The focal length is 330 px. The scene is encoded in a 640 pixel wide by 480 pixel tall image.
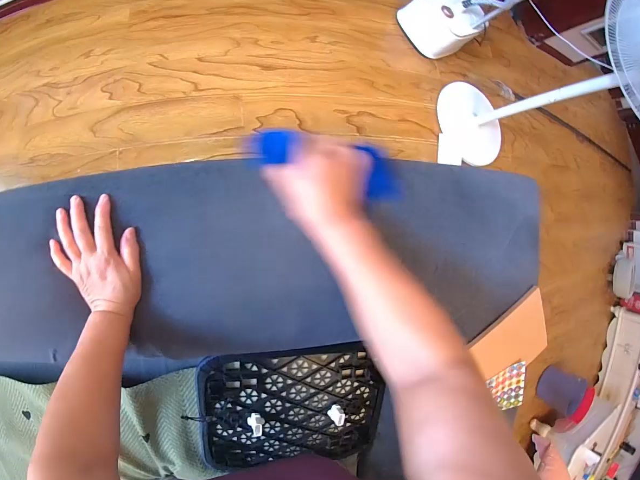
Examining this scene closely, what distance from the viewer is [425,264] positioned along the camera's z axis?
1.529 ft

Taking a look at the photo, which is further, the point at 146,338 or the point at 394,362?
the point at 146,338

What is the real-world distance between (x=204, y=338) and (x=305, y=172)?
0.793 feet

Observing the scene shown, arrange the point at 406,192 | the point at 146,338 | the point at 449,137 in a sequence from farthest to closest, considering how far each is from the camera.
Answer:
1. the point at 449,137
2. the point at 406,192
3. the point at 146,338

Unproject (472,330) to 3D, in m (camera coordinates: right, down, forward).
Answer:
(0.260, 0.144, 0.502)

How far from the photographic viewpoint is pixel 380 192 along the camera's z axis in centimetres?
44.3

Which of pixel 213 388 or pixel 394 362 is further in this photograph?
pixel 213 388

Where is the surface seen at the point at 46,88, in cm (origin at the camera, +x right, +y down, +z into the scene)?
(-90.8, -56.3, 77.1)

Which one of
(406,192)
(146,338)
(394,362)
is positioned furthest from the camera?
(406,192)

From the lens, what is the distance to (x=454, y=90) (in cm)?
128.9

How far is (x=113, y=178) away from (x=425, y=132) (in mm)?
1190

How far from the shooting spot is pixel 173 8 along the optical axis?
35.41 inches

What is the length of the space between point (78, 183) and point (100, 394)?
0.25 metres

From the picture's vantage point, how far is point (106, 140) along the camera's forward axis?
869 mm

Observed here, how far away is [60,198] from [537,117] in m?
2.17

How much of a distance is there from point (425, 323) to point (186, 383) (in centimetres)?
46.9

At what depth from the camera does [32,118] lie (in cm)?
75.8

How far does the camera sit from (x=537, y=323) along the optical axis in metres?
0.53

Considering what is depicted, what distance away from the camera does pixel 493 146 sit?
1.35m

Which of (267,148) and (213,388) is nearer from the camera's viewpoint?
(267,148)

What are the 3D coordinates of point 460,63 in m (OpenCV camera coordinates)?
(0.703, -0.842, 1.333)

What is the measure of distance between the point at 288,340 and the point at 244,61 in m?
0.97

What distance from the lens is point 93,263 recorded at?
1.045 feet
